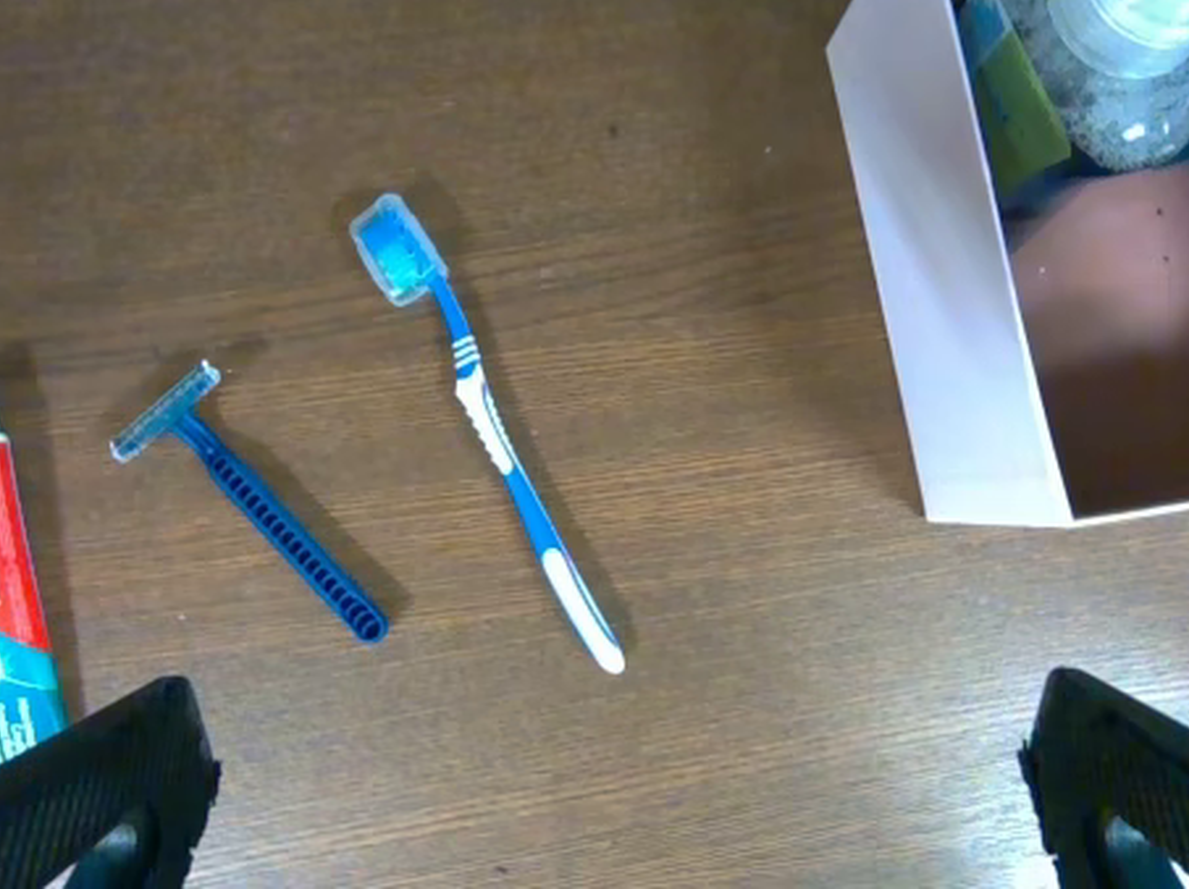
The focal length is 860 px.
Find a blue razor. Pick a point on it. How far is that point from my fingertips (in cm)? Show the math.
Where the fingertips would meet: at (620, 719), depth: about 9.5 cm
Blue razor: at (166, 418), depth: about 29.7 cm
Ahead = object depth - fingertip depth = 29.7 - 9.5 = 20.2 cm
Right of the fingertips: about -16.1 cm
Down from the fingertips: about -3.4 cm
Straight-line distance = sqrt(ahead^2 + right^2 + down^2) = sqrt(20.2^2 + (-16.1)^2 + (-3.4)^2) = 26.1 cm
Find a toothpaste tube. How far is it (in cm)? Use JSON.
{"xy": [14, 706], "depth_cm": 28.1}
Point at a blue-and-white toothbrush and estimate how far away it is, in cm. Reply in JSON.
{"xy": [395, 245], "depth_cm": 30.6}
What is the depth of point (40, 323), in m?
0.31
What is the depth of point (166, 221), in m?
0.32
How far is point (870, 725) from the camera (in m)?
0.31
